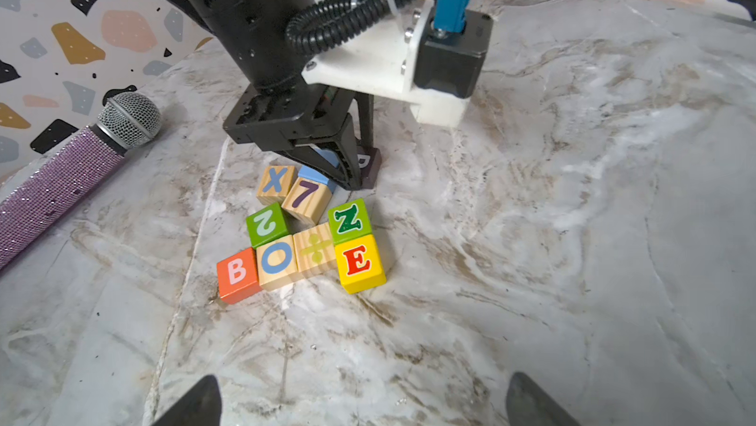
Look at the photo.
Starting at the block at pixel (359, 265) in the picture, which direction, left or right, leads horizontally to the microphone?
left
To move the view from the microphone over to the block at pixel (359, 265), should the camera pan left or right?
right
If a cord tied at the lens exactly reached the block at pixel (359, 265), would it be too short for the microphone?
yes
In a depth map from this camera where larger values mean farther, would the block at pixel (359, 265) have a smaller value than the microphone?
yes
